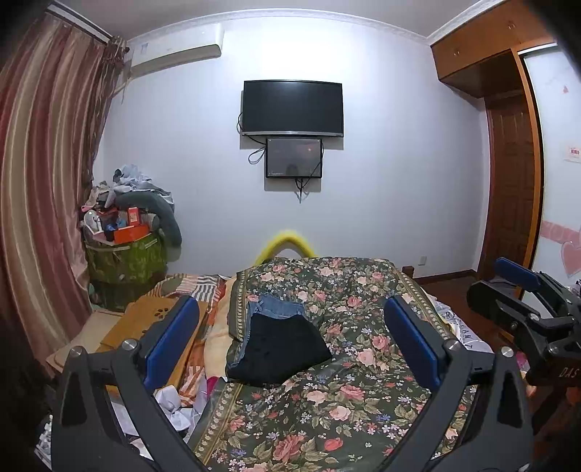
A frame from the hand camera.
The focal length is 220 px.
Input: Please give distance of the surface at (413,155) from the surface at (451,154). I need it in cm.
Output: 48 cm
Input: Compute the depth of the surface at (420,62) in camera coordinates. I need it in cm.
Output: 138 cm
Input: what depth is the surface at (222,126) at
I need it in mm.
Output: 1466 mm
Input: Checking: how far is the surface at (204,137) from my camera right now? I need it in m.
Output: 1.48 m
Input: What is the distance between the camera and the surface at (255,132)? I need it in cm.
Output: 143 cm
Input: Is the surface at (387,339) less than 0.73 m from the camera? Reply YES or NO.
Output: YES
